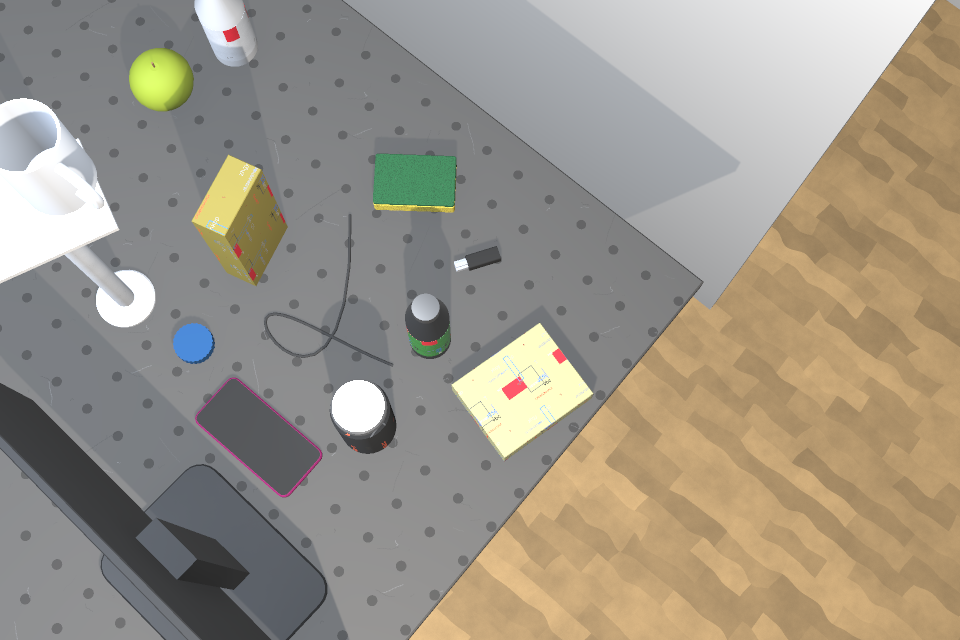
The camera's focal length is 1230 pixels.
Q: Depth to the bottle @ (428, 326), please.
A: roughly 1.33 m
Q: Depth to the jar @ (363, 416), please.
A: roughly 1.29 m
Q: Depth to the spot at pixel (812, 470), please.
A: roughly 2.31 m
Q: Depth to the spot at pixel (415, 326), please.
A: roughly 1.34 m
